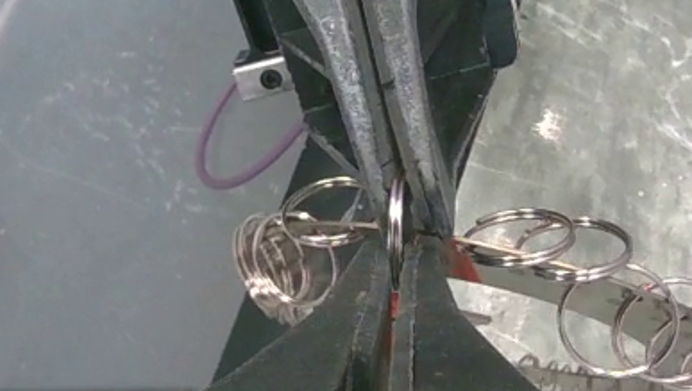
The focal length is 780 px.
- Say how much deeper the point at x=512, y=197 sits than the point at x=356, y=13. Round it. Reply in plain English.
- 0.35 meters, approximately.
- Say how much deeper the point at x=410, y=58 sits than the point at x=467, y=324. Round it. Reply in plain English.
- 0.05 meters, approximately.
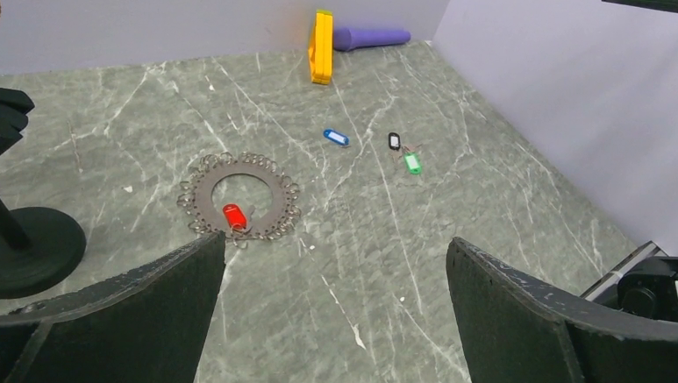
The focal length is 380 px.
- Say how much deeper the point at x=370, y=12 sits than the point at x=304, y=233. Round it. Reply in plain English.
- 0.32 meters, approximately.
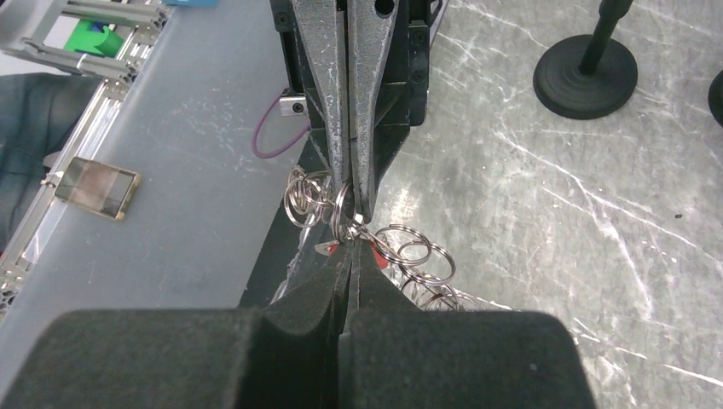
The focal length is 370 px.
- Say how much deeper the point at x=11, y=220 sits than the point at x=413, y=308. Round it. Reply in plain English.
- 0.71 meters, approximately.
